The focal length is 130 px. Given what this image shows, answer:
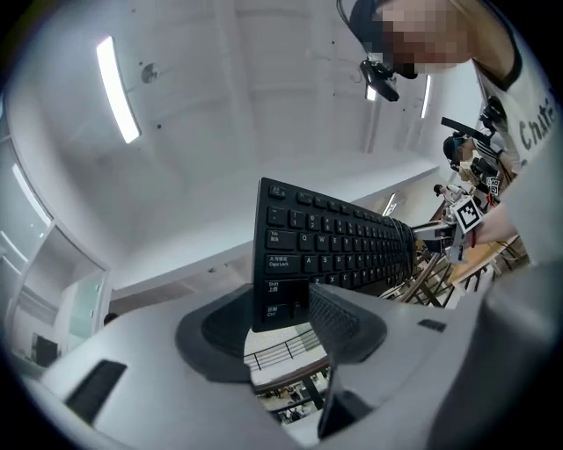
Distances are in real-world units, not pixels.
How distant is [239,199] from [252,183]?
0.402 meters

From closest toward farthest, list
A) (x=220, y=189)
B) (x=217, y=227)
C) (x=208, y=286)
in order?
(x=217, y=227), (x=220, y=189), (x=208, y=286)

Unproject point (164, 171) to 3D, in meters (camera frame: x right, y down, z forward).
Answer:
(-1.997, -0.855, 1.756)

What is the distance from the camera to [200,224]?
5.520ft

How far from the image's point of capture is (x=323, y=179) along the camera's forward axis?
2071mm

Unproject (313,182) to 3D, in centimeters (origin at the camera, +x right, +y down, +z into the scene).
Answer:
(52.6, -63.1, 204.3)

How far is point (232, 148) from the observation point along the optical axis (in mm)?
2084

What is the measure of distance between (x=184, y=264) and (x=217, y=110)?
7.397 ft

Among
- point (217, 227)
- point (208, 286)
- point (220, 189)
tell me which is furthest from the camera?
point (208, 286)

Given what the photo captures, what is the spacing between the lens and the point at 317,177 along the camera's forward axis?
2114mm

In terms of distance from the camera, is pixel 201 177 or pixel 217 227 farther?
pixel 201 177

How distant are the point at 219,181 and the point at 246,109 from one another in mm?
1352

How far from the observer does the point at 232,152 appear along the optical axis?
212.2 cm

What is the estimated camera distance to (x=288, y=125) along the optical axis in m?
2.150

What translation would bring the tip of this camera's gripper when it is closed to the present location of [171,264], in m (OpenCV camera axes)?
(-1.344, 0.467, 1.196)

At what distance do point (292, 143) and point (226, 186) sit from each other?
152.9cm

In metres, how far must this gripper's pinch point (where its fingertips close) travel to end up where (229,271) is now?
4.034

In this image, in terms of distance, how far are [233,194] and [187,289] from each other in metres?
3.463

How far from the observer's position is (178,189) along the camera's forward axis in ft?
6.723

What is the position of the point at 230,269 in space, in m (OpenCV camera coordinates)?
(-1.461, 1.382, 3.562)

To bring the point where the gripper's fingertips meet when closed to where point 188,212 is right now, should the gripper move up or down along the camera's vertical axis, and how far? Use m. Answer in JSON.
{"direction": "up", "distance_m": 0.202}

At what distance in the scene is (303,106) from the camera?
1.954 m

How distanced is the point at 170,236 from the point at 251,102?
8.007 ft

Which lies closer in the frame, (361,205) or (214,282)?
(361,205)

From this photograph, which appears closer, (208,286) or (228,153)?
(228,153)

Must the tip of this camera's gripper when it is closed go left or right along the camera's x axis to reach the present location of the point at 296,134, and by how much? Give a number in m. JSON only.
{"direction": "right", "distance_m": 0.306}

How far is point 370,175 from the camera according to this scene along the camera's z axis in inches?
81.55
